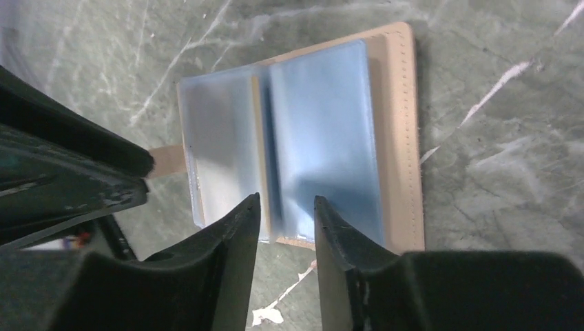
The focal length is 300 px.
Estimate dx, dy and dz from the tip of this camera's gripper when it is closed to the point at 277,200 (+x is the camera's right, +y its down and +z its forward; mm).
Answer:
(-5, 1, 12)

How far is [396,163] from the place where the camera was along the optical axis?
0.412 ft

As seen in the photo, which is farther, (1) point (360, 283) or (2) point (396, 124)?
(2) point (396, 124)

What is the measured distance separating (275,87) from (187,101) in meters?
0.065

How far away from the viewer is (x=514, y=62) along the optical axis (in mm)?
102

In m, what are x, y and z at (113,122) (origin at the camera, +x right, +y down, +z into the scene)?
(-0.177, -0.040, 0.286)

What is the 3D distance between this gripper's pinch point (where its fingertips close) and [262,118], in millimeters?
44

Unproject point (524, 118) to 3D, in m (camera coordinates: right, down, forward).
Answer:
(0.079, -0.016, 0.103)

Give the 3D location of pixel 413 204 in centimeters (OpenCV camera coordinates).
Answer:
(4.9, 1.7, 12.7)

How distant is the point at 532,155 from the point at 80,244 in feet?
1.454

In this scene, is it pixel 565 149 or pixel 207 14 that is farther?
pixel 207 14

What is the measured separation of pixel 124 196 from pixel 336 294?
11.4cm

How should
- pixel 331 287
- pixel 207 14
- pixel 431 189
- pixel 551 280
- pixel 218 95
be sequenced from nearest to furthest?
pixel 551 280
pixel 331 287
pixel 431 189
pixel 218 95
pixel 207 14

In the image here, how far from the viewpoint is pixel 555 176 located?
101mm

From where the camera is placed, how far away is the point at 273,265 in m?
0.188

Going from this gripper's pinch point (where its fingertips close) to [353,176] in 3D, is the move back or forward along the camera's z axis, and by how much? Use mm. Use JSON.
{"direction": "back", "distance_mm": 19}

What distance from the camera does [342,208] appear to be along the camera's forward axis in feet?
0.449

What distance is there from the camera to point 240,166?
0.545 ft

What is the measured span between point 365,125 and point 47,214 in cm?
14.2

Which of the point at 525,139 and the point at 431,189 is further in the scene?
the point at 431,189

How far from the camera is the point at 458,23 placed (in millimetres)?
110

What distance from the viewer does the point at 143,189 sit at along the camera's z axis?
0.140m

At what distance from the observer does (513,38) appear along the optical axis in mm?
101

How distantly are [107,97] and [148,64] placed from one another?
0.086 m

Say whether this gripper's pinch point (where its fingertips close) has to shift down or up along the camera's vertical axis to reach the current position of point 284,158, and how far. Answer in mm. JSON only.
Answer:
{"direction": "up", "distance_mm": 22}

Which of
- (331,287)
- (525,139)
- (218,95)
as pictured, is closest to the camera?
(331,287)

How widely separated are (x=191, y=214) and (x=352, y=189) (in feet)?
0.493
